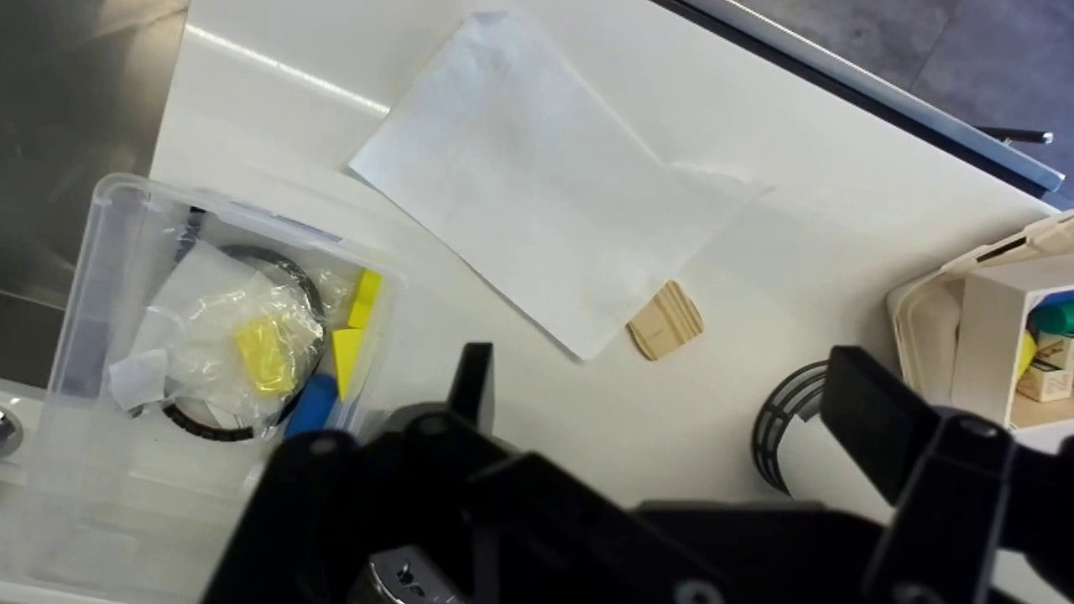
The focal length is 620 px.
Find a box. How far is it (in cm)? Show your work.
Location: (1008, 288)
Edge pixels: (1012, 263), (1012, 408)
Size in the image = 408 - 263 = 145 px
True size ~ 12.3 cm
Depth = focal length * true size / size in the image = 620 * 12.3 / 145 = 52.6 cm
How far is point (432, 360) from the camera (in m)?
0.567
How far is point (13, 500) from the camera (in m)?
0.513
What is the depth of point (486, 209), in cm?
52.5
